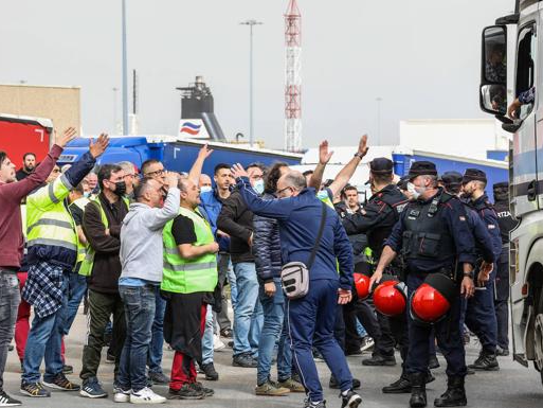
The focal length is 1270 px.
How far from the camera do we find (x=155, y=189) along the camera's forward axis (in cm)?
1028

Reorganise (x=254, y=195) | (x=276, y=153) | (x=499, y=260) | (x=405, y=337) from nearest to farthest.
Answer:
(x=254, y=195) → (x=405, y=337) → (x=499, y=260) → (x=276, y=153)

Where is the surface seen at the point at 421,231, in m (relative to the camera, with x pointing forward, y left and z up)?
(10.27, -1.21, -0.22)

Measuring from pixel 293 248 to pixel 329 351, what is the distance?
825 mm

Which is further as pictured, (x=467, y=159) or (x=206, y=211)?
(x=467, y=159)

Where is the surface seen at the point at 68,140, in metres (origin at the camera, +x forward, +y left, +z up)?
(9.90, 1.58, 0.49)

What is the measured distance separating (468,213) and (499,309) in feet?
13.3

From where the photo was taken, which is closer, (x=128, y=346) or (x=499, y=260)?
(x=128, y=346)

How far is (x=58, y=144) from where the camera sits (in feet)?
32.5

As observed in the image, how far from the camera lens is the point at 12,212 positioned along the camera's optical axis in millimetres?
9963

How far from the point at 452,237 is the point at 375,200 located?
216 centimetres

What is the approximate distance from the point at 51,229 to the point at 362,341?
191 inches

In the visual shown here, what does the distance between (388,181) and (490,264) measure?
5.97ft

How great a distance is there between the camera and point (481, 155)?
7299cm

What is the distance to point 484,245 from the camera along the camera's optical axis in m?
10.4

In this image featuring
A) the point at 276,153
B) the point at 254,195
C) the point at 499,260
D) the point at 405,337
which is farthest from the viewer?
the point at 276,153

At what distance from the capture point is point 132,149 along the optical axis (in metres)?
22.5

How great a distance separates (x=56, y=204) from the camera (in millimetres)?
10776

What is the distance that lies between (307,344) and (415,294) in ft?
3.45

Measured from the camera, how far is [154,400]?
10.4 metres

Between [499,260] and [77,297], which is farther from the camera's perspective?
[499,260]

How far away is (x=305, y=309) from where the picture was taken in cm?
955

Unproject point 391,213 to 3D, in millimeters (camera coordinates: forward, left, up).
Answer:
(12217, -1149, -92)
